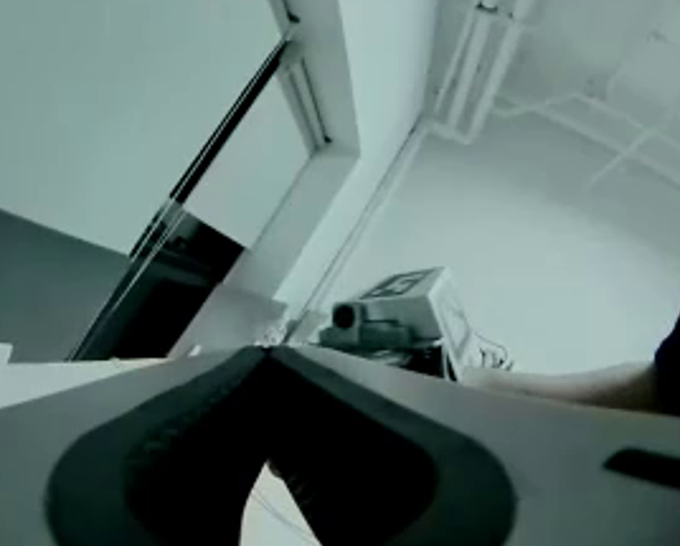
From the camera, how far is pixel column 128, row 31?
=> About 50.3 centimeters
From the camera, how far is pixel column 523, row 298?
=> About 302.8 centimeters
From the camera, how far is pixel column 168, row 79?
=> About 66.0 centimeters
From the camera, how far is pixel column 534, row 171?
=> About 312.2 centimeters
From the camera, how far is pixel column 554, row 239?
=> About 305.0 centimeters
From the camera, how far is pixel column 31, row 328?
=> About 47.8 centimeters
